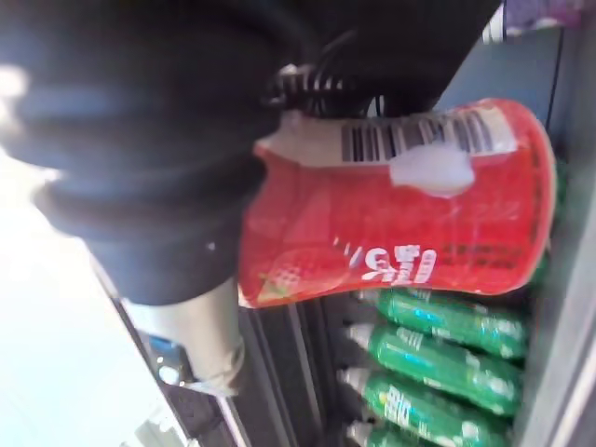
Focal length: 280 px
Could you estimate how far the spot at pixel 249,221 is from the camera? 9.7 cm from the camera.
what depth is the spot at pixel 561,357 at 19.8 cm, roughly.
Estimate the distance from the camera to the spot at pixel 291,173. Close to 10.3 cm.
Is distance camera to the spot at pixel 273,237 smaller than 7 cm? True or false? false
How far back from the lens is the spot at pixel 268,60? Around 6.0 cm.
How far is the spot at pixel 309,216 from me, looking through this camera? 10.8 cm.
How far back from the lens is the spot at pixel 295,266? I'd say 11.2 cm.
